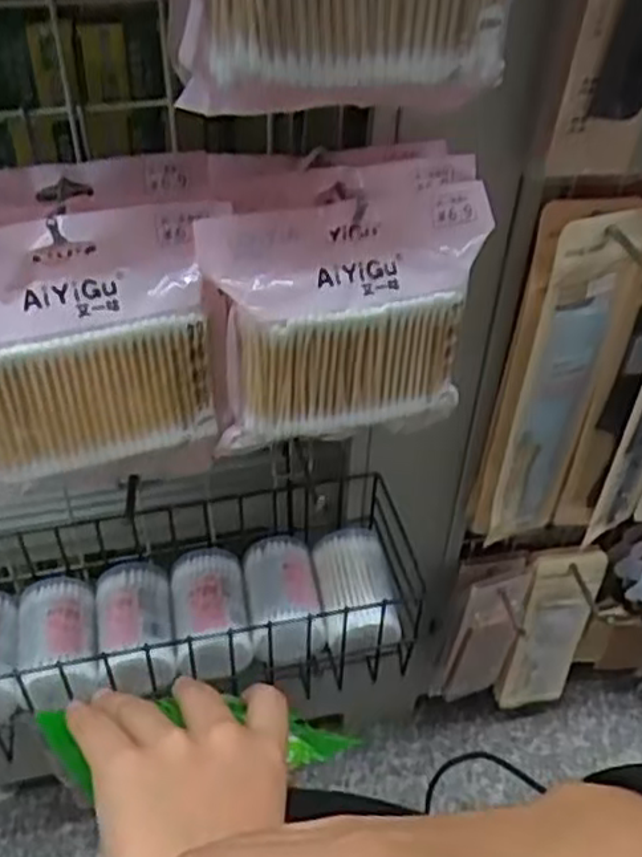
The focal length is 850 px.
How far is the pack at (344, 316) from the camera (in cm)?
42.4
